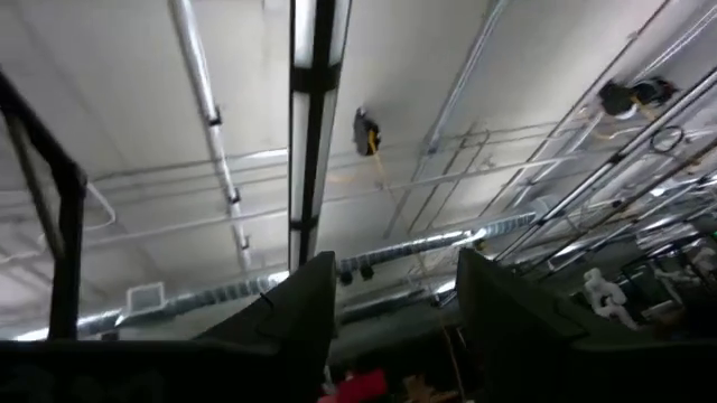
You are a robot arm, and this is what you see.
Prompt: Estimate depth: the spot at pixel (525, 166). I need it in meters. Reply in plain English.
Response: The spot at pixel (525, 166) appears at a camera distance of 3.673 m.

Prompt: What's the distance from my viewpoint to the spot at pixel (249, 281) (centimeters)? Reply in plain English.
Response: Relative to the camera, the spot at pixel (249, 281) sits at a depth of 366.4 cm.

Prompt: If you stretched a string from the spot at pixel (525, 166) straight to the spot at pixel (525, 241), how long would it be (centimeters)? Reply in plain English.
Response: The Euclidean distance from the spot at pixel (525, 166) to the spot at pixel (525, 241) measures 160.3 cm.

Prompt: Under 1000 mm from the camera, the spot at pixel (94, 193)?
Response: Nope.

